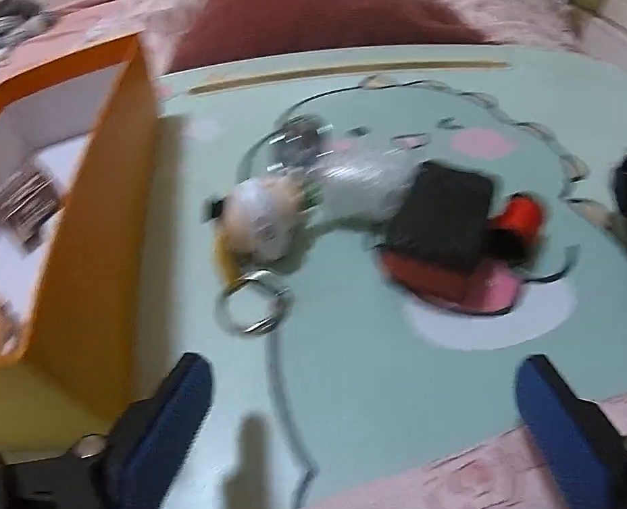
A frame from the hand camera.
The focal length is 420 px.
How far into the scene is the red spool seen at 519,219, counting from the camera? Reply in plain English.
The depth is 16.0cm.

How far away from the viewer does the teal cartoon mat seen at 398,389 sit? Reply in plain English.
I'd say 13.8cm.

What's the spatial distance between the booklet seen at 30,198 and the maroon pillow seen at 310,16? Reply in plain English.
It comes to 28.3cm.

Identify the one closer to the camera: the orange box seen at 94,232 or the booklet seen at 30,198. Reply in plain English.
Going with the orange box.

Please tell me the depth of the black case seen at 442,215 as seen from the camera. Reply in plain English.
Looks like 15.5cm.

